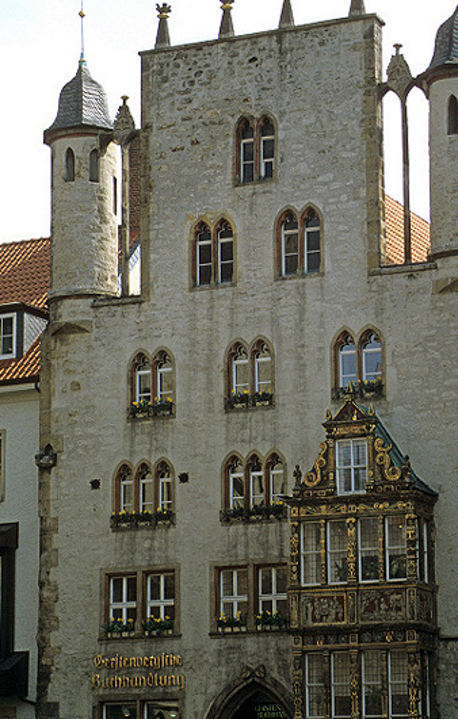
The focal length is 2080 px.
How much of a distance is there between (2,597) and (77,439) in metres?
4.65

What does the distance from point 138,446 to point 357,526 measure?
23.4ft

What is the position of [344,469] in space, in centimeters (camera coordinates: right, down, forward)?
(272, 258, 4881)

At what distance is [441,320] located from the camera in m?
49.7

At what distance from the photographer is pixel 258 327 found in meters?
51.8

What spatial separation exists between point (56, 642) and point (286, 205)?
40.9ft

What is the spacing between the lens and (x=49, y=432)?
53683mm

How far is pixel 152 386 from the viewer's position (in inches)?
2081

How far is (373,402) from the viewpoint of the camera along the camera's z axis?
49968 millimetres

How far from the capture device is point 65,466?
53.3 m

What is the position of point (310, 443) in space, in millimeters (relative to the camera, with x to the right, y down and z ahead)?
(1999, 2049, 50629)

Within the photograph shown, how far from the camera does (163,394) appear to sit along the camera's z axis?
2076 inches

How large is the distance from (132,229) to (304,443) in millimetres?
12660

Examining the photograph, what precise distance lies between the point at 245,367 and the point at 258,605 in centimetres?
599

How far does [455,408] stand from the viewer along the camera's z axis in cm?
4905

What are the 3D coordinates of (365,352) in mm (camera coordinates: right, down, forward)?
(3317, -165, 50572)

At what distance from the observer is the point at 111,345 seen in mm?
53623

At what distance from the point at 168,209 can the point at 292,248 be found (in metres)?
3.72
